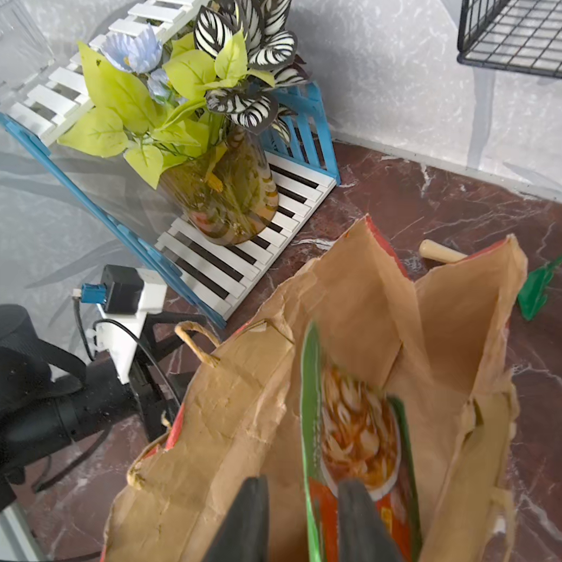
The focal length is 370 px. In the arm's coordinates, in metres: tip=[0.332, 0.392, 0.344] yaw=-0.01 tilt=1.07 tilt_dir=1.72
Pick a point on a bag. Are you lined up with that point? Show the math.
Bag: pixel (238, 407)
Where the gripper would land, going straight down: (395, 529)
Offset right in the image ≈ -0.079 m
Offset up in the image ≈ 0.059 m
Image right, in the arm's axes = (cos(yaw), sin(yaw)) = (cos(-0.01), sin(-0.01)) = (1.000, -0.010)
Image up, in the arm's axes = (-sin(yaw), cos(yaw)) = (0.010, 1.000)
Move = offset right * image right + offset up * image up = -0.079 * (1.000, -0.010) + 0.059 * (0.010, 1.000) = (-0.078, 0.060) m
New position = tip + move = (0.332, 0.392) + (-0.078, 0.060) = (0.254, 0.452) m
Distance to move = sqrt((-0.078)^2 + 0.060^2) = 0.098 m
Lined up (within 0.02 m)? 0.098 >= 0.02, so no
